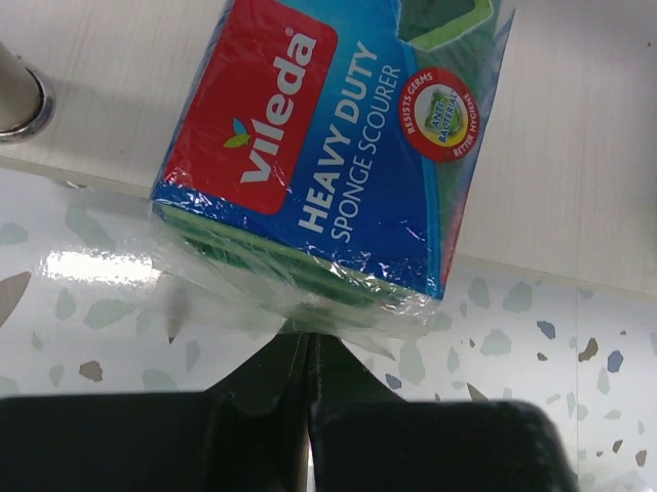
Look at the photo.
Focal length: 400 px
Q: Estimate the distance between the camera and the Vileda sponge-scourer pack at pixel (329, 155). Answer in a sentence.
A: The Vileda sponge-scourer pack at pixel (329, 155) appears at a camera distance of 9.4 cm.
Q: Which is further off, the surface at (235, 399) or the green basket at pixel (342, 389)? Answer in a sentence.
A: The camera can't see the green basket from here.
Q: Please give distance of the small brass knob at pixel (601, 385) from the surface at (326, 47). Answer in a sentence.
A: This photo doesn't show any small brass knob.
